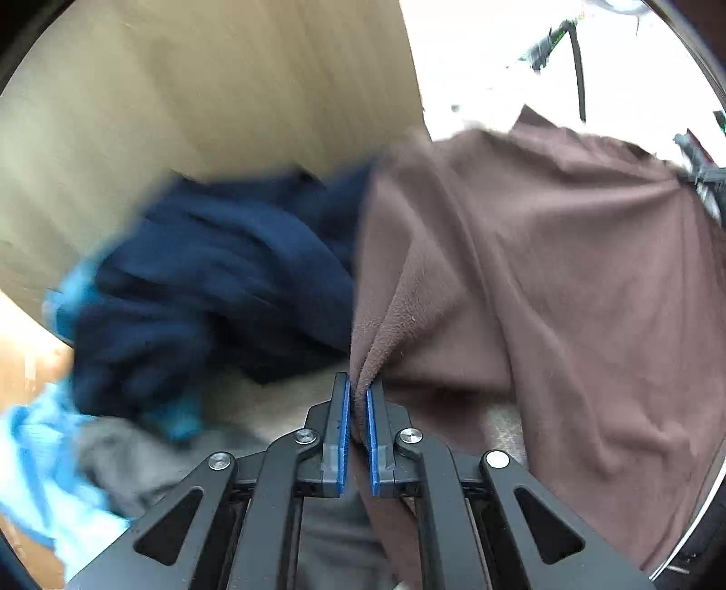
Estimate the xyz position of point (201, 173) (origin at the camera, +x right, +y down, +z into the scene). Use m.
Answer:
(-0.108, -0.091, 0.154)

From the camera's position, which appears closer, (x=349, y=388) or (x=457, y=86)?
(x=349, y=388)

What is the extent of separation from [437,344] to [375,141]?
16.3cm

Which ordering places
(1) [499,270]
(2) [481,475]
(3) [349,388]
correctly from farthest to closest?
(1) [499,270], (3) [349,388], (2) [481,475]

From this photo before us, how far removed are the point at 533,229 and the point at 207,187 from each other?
222mm

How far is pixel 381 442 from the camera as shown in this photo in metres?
0.074

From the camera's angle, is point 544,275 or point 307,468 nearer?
point 307,468

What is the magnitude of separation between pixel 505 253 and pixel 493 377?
78mm

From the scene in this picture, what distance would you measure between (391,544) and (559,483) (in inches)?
4.10

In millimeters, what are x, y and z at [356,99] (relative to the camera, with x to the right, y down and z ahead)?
(-2, -147, 160)

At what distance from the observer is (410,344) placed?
0.122 m

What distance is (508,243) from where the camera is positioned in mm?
157

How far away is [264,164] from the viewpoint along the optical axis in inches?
6.78

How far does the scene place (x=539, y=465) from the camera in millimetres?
110

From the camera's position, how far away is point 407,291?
0.410ft

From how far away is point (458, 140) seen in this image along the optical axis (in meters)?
0.184

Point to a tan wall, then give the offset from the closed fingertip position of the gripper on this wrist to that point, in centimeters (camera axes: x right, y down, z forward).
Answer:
[204,91], offset (-9.4, -16.5, -1.8)

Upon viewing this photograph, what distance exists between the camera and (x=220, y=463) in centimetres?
6.0
